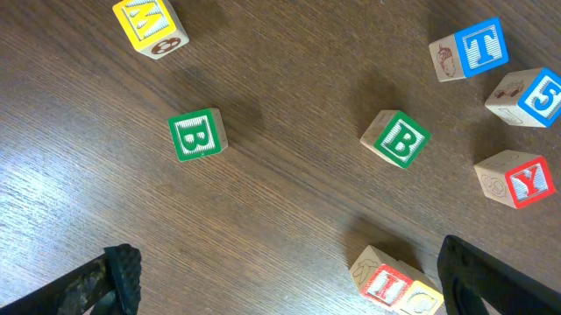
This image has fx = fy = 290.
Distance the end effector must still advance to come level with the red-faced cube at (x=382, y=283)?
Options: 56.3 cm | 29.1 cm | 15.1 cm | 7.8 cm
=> 7.8 cm
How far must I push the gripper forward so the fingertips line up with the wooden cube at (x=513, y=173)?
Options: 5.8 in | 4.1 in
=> 4.1 in
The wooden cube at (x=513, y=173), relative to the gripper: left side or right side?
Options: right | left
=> right
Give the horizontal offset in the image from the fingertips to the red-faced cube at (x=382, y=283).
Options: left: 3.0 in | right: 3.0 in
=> right: 3.0 in
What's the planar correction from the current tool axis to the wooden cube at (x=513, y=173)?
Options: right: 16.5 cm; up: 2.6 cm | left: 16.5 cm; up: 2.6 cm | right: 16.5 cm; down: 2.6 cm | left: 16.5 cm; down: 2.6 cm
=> right: 16.5 cm; down: 2.6 cm
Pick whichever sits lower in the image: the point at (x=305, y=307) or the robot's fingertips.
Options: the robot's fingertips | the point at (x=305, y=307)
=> the point at (x=305, y=307)
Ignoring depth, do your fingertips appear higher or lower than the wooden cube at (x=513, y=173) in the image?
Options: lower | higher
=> lower
